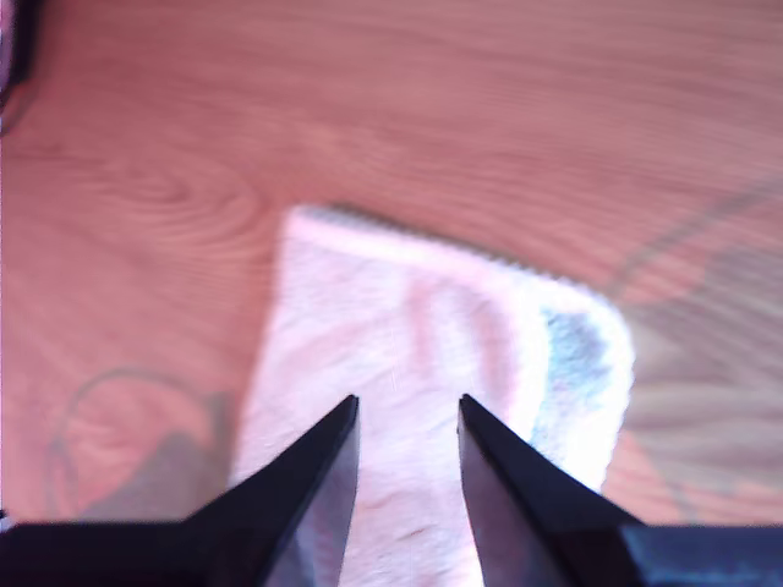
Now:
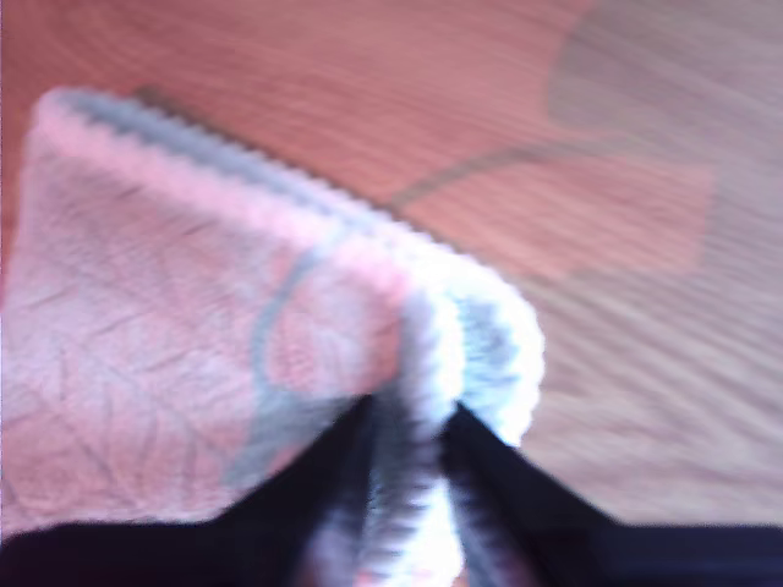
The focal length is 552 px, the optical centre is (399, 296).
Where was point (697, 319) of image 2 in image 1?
out of view
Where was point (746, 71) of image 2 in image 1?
out of view
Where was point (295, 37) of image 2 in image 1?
[485, 127]
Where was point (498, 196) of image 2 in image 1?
[646, 221]
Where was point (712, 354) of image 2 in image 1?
out of view
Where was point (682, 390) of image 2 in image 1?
out of view
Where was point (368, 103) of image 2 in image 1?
[539, 165]
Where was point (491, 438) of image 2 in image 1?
on the gripper
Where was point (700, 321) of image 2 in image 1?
out of view
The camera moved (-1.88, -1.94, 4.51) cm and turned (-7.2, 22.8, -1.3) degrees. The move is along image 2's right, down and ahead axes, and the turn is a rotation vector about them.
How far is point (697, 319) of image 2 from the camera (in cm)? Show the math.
Match in image 1: out of view, so can't triangulate
Depth: about 12.6 cm
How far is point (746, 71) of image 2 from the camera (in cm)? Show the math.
Match in image 1: out of view, so can't triangulate
Depth: about 12.0 cm
